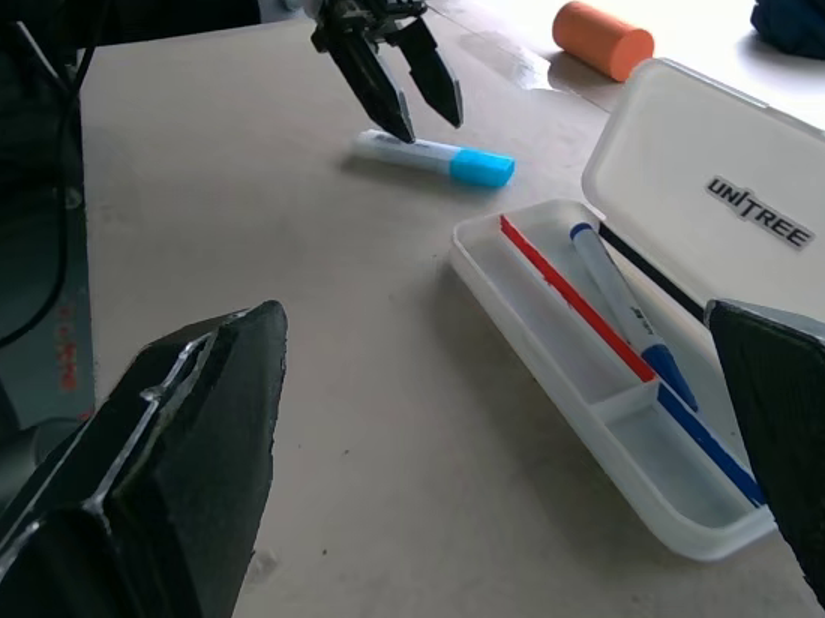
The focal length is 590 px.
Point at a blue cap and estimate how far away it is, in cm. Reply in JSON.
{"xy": [471, 167], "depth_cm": 38.2}
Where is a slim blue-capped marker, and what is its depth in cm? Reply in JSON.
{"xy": [635, 326], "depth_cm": 27.9}
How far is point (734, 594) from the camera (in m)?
0.192
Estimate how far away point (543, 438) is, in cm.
24.0
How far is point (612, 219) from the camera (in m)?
0.335
